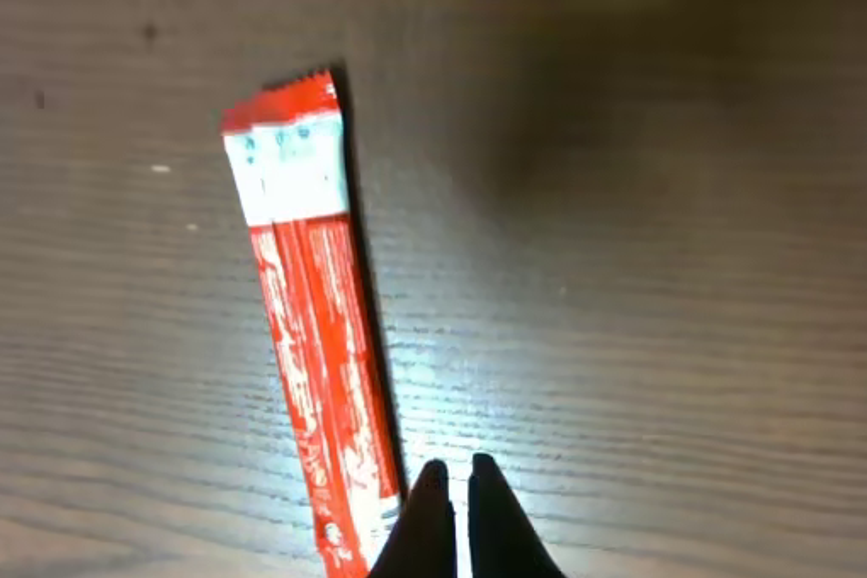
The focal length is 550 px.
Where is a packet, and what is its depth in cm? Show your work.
Location: (313, 332)
Edges: (273, 341), (378, 324)
Size in pixels = √((378 − 273)² + (341 − 324)²) = 106 px
True size ≈ 3.1 cm
Distance from the camera = focal length × true size ÷ size in pixels = 550 × 3.1 ÷ 106 = 16.1 cm
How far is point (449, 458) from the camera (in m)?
0.169
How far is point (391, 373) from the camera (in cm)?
16.4
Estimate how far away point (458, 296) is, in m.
0.157
